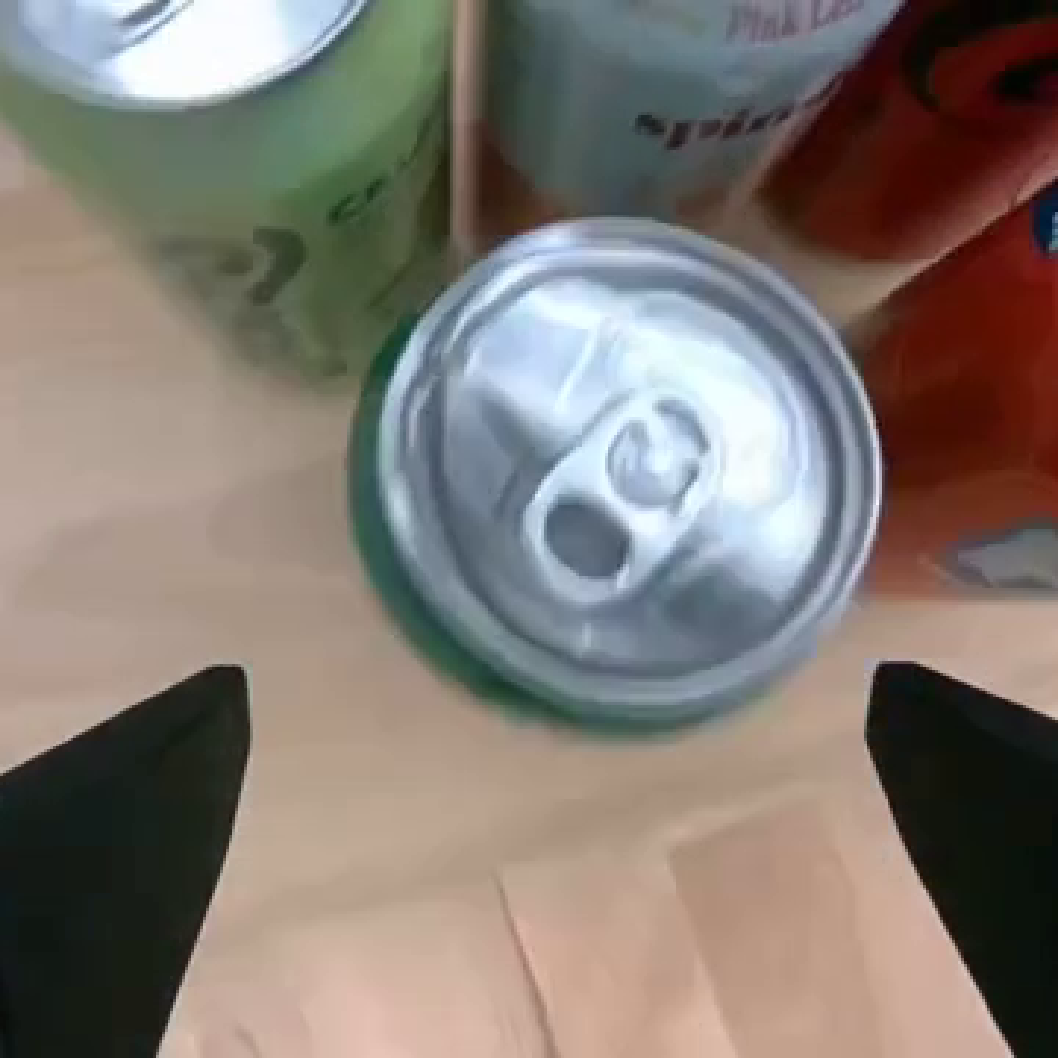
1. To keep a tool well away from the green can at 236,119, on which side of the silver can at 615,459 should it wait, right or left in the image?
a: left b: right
b
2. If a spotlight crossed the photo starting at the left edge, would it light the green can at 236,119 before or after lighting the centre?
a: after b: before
b
